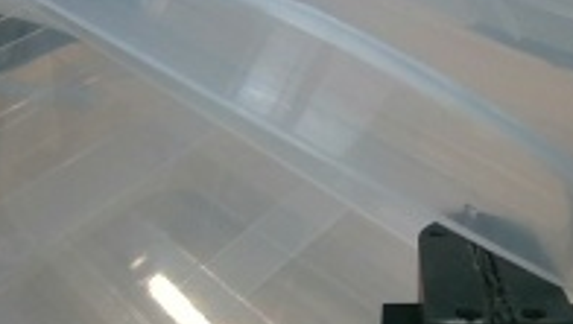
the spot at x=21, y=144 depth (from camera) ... 0.49 m
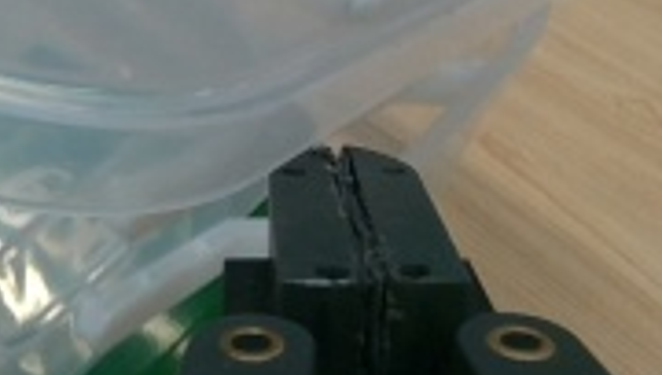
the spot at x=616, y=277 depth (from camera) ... 0.28 m
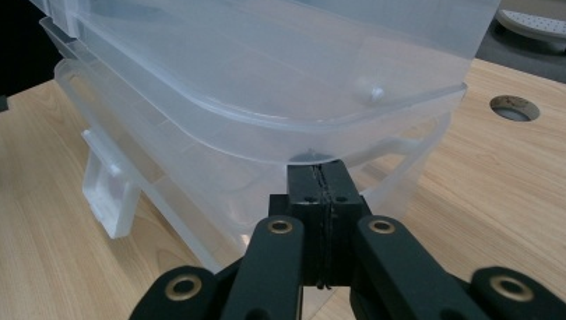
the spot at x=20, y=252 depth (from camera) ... 0.27 m
